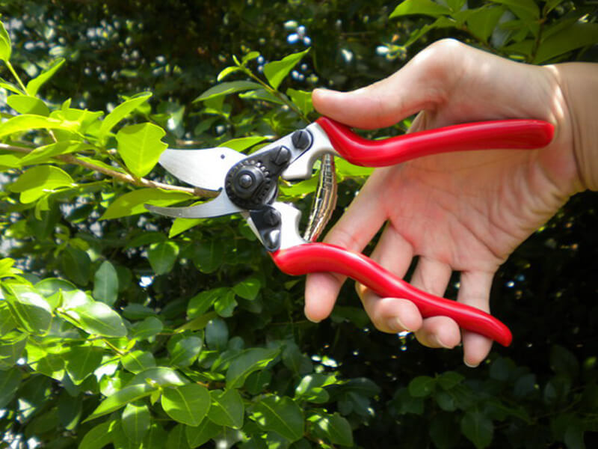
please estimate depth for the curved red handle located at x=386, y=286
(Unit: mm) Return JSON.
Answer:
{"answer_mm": 487}
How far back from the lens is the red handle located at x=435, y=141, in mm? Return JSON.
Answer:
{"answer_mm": 483}
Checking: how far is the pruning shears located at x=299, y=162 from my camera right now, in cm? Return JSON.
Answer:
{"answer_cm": 50}
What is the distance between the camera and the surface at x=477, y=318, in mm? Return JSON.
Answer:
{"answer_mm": 488}
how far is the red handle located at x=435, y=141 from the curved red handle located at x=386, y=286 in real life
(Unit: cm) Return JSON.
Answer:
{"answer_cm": 8}
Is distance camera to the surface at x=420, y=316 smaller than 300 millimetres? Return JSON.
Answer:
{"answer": false}
